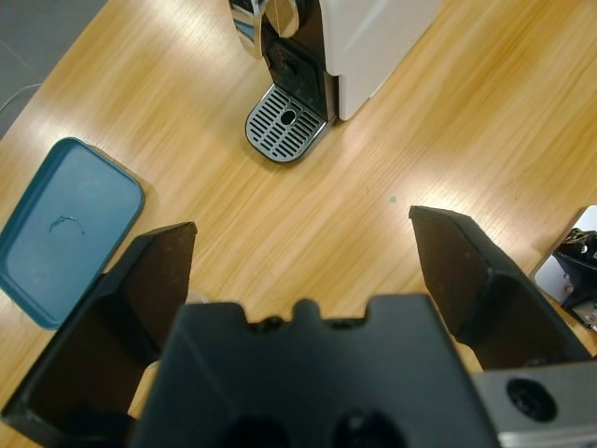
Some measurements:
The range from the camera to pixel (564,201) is 306 mm.
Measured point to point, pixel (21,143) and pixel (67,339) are 538 mm apart.
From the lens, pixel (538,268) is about 300 mm away.
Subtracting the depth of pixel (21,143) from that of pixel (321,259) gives -69 mm.
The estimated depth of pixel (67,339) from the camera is 62 mm.
